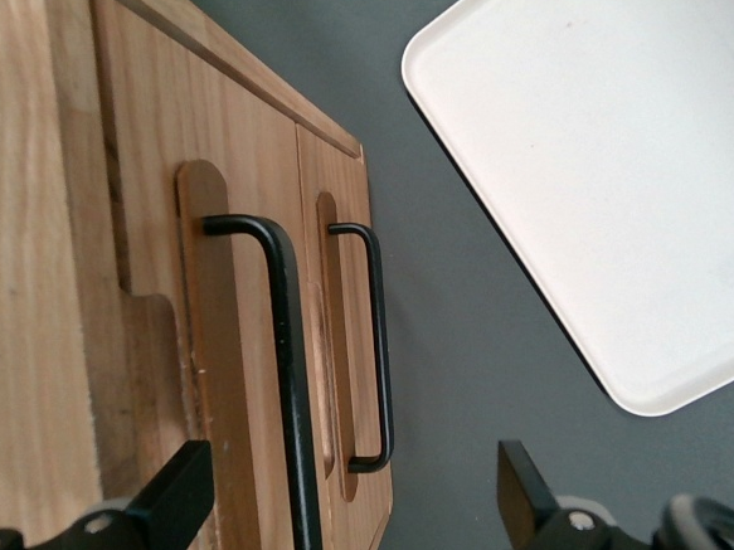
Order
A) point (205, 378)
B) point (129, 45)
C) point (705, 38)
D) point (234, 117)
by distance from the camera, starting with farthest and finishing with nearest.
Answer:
point (705, 38), point (234, 117), point (205, 378), point (129, 45)

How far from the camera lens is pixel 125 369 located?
14.2 centimetres

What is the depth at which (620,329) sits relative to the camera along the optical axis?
0.398 metres

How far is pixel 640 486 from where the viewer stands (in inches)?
15.86

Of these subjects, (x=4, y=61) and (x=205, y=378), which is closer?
(x=4, y=61)

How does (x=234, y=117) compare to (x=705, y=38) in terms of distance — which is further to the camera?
(x=705, y=38)

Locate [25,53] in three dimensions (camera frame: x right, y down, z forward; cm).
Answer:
(-8.8, -5.7, 12.7)

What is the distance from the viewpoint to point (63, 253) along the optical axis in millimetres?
128

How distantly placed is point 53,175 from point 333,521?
0.254 metres

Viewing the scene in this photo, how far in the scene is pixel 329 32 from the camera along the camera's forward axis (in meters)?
0.444

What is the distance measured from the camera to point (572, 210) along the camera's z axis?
40.2cm

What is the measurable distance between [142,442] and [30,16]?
0.397 feet

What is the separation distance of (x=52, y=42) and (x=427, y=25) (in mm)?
352

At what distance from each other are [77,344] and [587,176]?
1.267 feet

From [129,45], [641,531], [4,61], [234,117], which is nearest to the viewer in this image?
[4,61]

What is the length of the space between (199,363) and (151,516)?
0.073 metres

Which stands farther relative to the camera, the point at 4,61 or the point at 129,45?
the point at 129,45

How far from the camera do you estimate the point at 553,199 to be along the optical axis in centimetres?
40.5

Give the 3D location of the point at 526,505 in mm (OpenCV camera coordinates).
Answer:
(35, 51, 105)

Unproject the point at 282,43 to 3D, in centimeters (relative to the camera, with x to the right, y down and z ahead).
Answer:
(-7.8, -21.6, 45.6)

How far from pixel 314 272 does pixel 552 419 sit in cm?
26.3

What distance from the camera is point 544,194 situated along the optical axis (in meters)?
0.406

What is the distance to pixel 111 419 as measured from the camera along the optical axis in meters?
0.135
